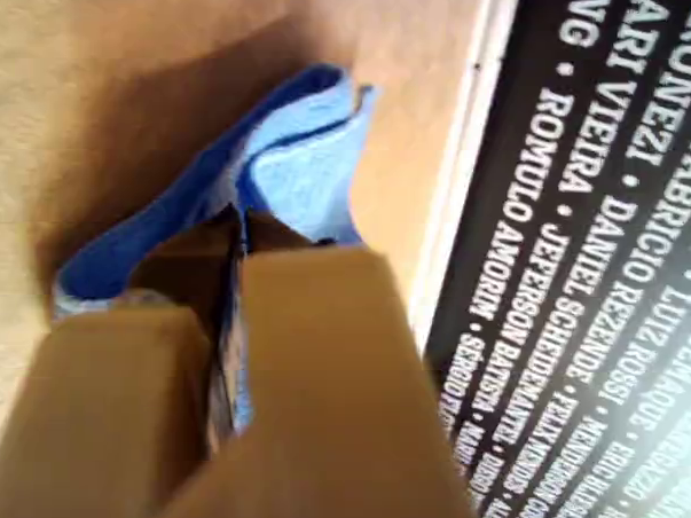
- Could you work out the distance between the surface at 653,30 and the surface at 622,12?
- approx. 28 millimetres
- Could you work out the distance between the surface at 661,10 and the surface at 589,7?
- approx. 54 millimetres
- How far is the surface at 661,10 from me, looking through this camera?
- approx. 488 millimetres
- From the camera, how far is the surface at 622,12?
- approx. 500 millimetres
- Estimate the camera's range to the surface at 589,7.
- approx. 509 millimetres
